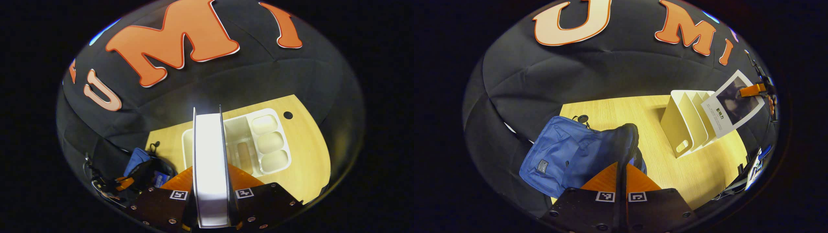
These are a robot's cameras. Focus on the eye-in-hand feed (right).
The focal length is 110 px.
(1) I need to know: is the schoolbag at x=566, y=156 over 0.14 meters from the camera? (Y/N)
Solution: Y
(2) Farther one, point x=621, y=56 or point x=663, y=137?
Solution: point x=663, y=137
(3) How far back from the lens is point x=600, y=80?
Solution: 0.460 meters
